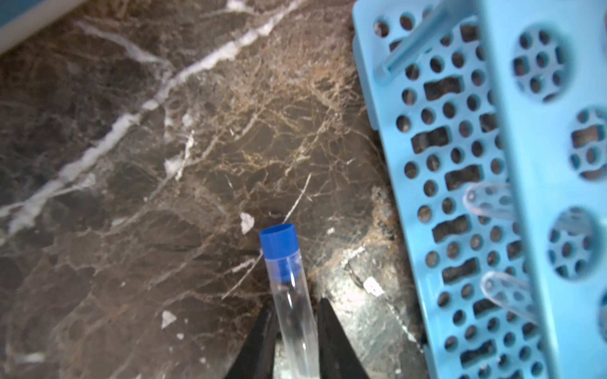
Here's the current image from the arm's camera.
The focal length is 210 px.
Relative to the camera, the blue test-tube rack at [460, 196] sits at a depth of 3.9 inches.
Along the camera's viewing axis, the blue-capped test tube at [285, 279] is 3.5 inches out.
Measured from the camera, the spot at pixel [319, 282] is 4.0 inches away.
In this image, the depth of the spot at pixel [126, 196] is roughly 3.6 inches.
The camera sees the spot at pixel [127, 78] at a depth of 3.5 inches.
